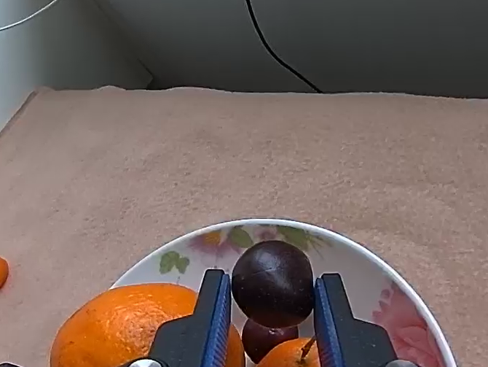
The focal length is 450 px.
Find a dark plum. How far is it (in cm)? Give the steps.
Position in the image: (274, 272)
Opposite edges: (272, 241), (272, 327)
Size in the image = 327 - 241 = 86 px
True size ≈ 2.4 cm
Depth = focal length × true size / size in the image = 450 × 2.4 / 86 = 12.6 cm
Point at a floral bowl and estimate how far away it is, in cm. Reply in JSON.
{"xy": [383, 298], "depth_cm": 14.4}
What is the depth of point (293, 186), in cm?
23.0
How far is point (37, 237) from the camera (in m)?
0.32
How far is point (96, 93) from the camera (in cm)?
40.5
